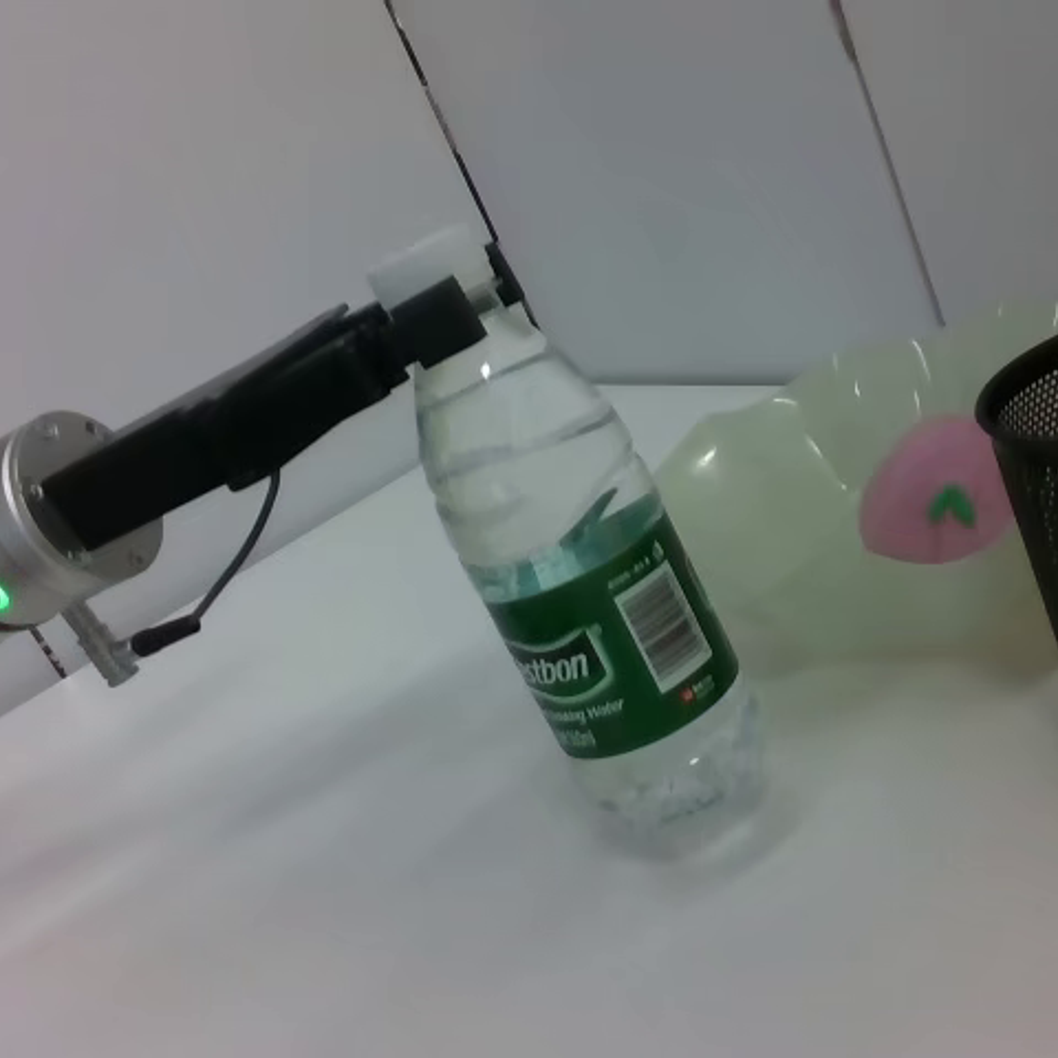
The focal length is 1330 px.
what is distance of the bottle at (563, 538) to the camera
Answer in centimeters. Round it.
About 35 centimeters.
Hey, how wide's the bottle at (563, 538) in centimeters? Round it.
Somewhere near 6 centimeters.
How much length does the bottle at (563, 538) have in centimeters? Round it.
Somewhere around 18 centimeters.
